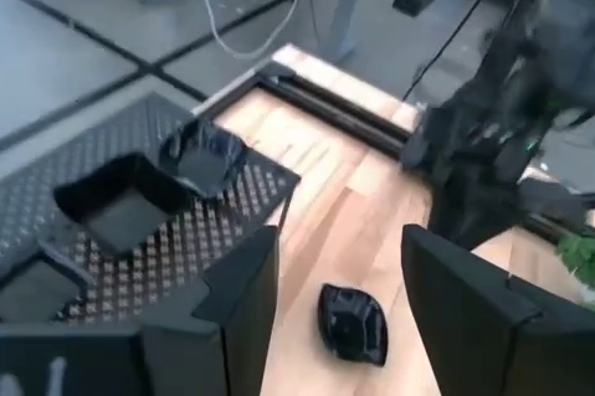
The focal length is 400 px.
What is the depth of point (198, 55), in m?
2.27
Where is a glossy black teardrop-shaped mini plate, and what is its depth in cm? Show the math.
Pixel: (350, 319)
Edges: (347, 359), (359, 290)
Span in pixels = √((359 - 347)² + (359 - 290)²) = 70 px
Physical span ≈ 7.8 cm
Depth = focal length · physical span / span in pixels = 400 · 7.8 / 70 = 44.6 cm
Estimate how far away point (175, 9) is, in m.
2.54
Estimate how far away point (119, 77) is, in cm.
198.7
